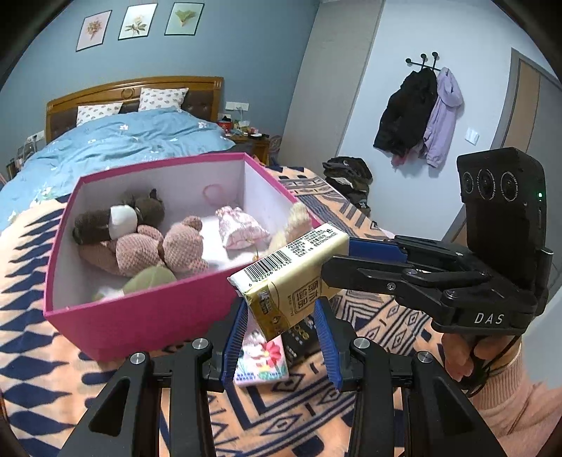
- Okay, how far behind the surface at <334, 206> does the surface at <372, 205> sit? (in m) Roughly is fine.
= 1.1
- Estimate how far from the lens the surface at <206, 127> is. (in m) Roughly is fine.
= 1.3
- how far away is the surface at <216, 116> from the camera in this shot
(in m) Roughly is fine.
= 1.7
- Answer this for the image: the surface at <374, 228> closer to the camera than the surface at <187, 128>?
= Yep
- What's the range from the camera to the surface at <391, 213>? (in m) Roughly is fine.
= 1.5
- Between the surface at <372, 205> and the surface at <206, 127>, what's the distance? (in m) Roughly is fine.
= 1.4
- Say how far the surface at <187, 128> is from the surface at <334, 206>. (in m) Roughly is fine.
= 1.3
